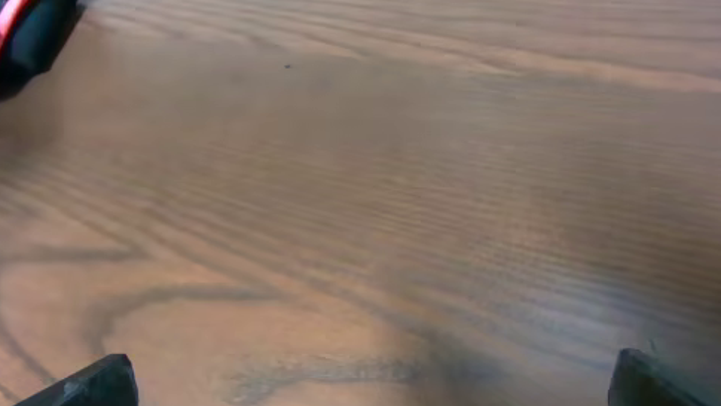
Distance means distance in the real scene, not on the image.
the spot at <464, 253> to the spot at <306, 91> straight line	0.162 m
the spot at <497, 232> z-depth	0.231 m
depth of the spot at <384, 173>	0.269 m
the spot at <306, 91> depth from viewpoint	0.324 m
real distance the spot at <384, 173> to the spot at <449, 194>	0.039 m
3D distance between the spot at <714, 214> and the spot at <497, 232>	0.096 m
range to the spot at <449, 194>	0.251 m
